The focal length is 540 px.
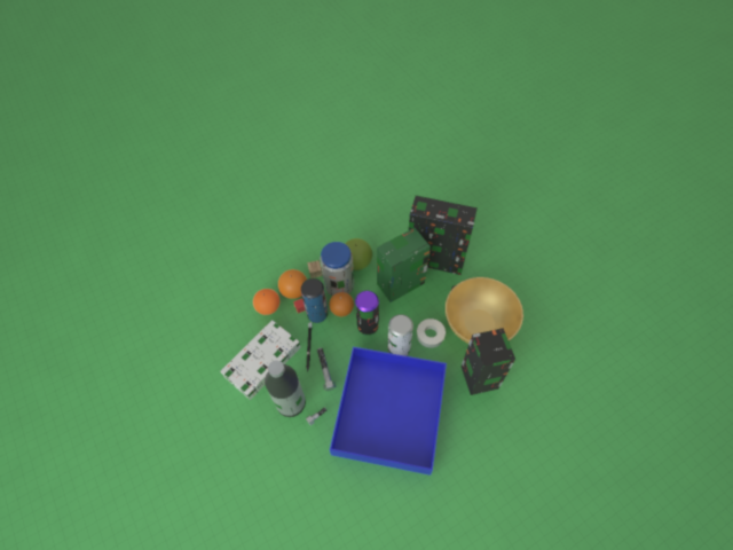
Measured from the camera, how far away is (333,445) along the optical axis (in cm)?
115.8

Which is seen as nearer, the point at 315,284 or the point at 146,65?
the point at 315,284

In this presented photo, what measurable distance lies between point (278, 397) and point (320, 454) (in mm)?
178

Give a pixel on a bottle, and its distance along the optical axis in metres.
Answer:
(284, 389), 1.075 metres

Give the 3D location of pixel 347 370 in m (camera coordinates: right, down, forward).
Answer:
(-0.043, 0.215, 1.215)

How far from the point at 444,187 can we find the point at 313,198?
0.38 meters

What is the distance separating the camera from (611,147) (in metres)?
1.62

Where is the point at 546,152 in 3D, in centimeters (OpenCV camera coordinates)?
(53.7, -36.3, 160.9)

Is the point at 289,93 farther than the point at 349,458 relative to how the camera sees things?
Yes

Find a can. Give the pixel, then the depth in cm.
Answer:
(367, 312), 120.3 cm

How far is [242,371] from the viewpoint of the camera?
1230 millimetres

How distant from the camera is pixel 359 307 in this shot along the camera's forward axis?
3.946ft

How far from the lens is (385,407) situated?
1.22m

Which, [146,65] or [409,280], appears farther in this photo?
[146,65]

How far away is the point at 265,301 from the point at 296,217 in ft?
1.01

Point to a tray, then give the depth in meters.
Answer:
(389, 410), 1.211 meters

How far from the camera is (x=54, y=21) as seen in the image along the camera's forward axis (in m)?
1.99

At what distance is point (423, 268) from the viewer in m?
1.31

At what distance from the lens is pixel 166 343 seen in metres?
1.31

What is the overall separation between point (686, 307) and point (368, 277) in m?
0.79
